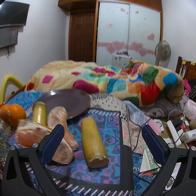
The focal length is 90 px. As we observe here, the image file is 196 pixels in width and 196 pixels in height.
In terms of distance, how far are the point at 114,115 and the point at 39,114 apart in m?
0.191

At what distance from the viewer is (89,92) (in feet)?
1.675

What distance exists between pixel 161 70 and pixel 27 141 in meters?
0.692

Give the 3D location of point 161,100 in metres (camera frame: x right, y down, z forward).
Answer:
(0.413, 0.015, 0.509)

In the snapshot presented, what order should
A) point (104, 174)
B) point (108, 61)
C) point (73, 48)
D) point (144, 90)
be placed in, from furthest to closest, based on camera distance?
point (73, 48) → point (108, 61) → point (144, 90) → point (104, 174)

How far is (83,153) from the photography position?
155mm

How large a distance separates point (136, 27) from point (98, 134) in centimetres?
223.6

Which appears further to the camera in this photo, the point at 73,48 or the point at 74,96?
the point at 73,48

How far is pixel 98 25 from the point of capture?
1.613 metres

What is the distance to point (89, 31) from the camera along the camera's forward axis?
2.149m

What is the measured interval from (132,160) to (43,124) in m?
0.197

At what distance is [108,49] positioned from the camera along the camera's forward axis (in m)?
1.866

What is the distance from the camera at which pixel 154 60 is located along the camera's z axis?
1.746 metres

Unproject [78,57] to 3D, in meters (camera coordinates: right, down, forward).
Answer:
(-0.603, -1.208, 2.602)

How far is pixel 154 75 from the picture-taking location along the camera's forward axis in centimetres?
51.8

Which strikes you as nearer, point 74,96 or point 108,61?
point 74,96

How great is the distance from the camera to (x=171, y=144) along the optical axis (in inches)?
2.21
